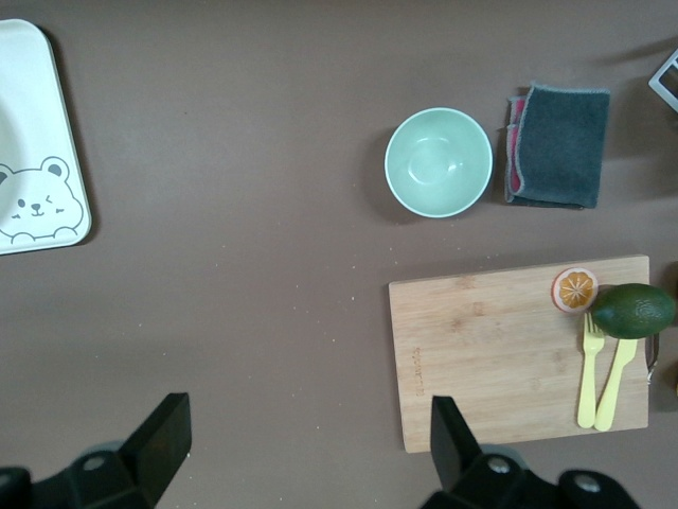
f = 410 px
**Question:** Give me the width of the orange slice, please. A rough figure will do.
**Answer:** 6 cm.

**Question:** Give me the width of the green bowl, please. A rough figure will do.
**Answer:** 12 cm.

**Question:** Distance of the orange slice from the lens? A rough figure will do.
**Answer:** 51 cm.

